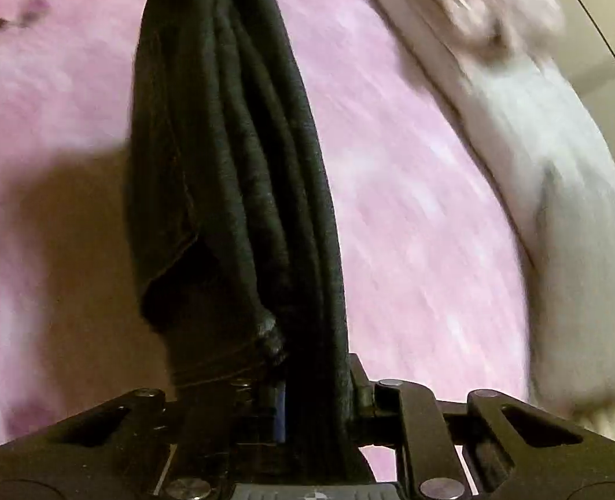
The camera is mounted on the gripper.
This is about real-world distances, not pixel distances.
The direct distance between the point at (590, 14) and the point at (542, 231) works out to 1505 mm.
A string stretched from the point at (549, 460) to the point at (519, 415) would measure 20 mm.
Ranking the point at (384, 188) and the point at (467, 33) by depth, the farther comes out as the point at (467, 33).
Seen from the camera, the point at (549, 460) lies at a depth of 59 mm.
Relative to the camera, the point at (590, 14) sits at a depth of 1410 mm.
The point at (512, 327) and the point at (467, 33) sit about 489 mm from each other.
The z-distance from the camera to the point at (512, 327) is 606 mm.
